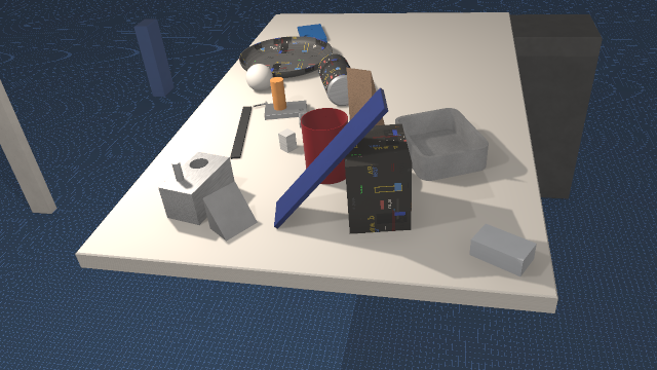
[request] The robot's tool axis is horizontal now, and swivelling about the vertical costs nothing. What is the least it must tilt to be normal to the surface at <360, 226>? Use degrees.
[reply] 0°
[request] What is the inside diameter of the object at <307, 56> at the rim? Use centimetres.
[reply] 21.5 cm
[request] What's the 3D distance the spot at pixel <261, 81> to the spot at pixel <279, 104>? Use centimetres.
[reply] 10.7 cm
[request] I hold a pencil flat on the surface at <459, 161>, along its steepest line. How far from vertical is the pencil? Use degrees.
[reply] 0°
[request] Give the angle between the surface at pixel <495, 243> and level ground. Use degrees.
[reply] 1°
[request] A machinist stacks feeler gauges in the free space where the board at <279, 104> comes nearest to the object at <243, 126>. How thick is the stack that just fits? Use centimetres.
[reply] 3.0 cm
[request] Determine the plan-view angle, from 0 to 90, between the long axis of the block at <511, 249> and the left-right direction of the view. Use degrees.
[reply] 40°
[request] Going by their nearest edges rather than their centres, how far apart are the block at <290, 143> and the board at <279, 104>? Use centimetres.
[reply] 10.2 cm
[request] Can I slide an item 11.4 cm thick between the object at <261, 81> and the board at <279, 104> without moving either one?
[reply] no
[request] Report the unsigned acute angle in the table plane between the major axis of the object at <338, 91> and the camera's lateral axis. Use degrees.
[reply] 80°
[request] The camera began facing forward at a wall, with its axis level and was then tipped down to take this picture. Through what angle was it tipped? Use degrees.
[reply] 35°
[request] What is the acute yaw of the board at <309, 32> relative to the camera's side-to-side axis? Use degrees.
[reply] 81°
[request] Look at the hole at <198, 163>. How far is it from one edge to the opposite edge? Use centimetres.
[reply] 3.0 cm
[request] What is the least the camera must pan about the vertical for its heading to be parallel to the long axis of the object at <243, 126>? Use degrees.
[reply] 2°
